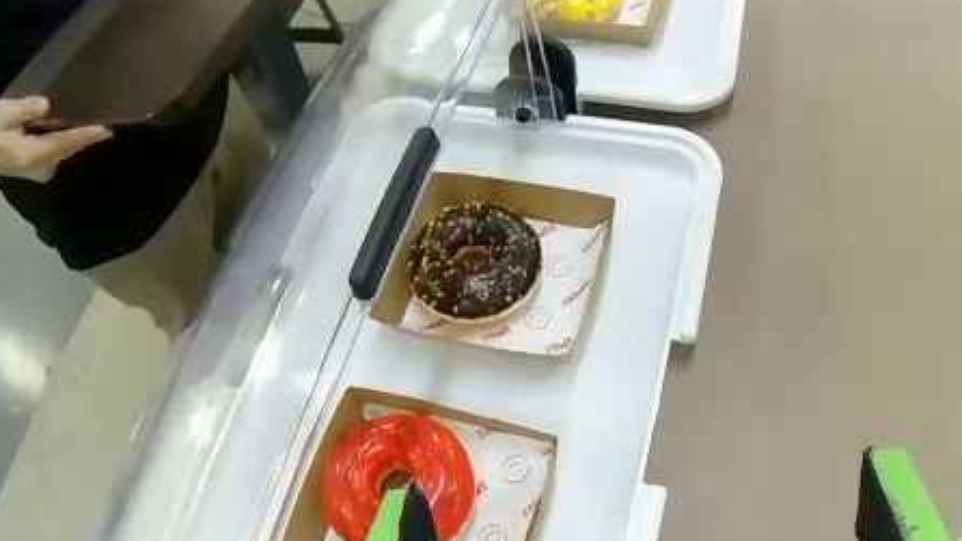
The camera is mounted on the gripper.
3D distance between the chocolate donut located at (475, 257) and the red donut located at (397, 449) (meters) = 0.15
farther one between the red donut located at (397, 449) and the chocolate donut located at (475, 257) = chocolate donut
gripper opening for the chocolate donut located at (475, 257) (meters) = 0.09
